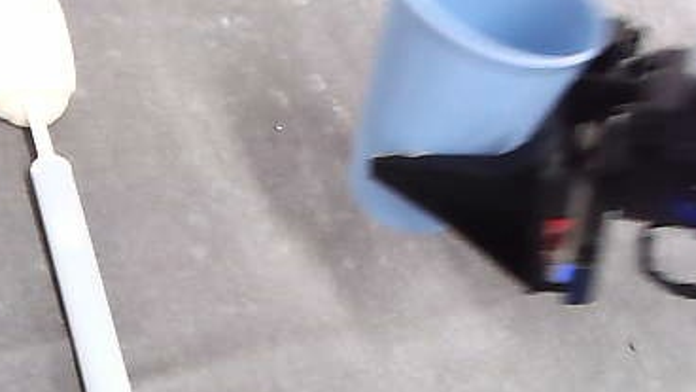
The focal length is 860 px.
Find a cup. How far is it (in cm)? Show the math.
Location: (492, 23)
Edges: (385, 21), (529, 138)
Apparent size = √((529 − 385)² + (138 − 21)²) = 186 px
Real size ≈ 7.8 cm
Depth = focal length × real size ÷ apparent size = 860 × 7.8 ÷ 186 = 36.1 cm
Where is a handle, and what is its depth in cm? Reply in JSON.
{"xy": [80, 286], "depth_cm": 38.1}
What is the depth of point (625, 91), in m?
0.34
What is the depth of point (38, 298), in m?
0.39
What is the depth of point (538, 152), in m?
0.36
